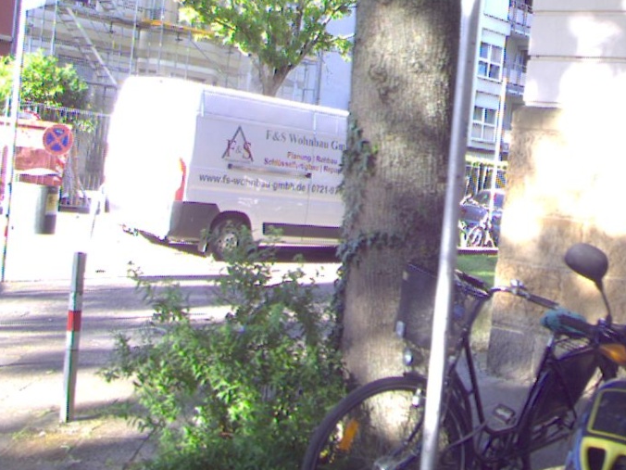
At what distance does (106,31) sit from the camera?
3074cm

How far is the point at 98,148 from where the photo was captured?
26.2 meters

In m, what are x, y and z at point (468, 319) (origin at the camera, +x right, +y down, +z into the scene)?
(0.57, 0.30, 3.32)

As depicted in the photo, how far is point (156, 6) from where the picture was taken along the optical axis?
1179 inches

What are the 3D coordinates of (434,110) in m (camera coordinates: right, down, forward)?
(0.54, -0.53, 3.97)

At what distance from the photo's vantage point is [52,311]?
28.0 feet

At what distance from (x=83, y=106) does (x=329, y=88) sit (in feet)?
41.8

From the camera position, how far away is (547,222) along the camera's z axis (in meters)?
6.58

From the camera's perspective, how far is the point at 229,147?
529 inches

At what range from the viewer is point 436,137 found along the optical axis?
13.0 ft

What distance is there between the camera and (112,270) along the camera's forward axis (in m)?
11.4

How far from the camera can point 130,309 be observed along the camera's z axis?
28.7 feet

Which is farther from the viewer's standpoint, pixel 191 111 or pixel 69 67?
pixel 69 67

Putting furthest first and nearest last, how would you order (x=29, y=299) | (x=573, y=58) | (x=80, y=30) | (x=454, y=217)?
1. (x=80, y=30)
2. (x=29, y=299)
3. (x=573, y=58)
4. (x=454, y=217)

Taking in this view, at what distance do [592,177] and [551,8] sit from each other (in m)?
1.29

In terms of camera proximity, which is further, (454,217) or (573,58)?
(573,58)

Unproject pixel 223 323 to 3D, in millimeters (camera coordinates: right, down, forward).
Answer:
(-754, 739, 8343)

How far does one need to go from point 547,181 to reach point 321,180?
8164 mm

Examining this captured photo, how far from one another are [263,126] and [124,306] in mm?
5437

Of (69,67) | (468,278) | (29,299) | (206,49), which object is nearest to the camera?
(468,278)

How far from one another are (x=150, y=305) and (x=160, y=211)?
4567 mm

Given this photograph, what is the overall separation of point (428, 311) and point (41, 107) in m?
20.5

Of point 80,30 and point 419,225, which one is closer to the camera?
point 419,225
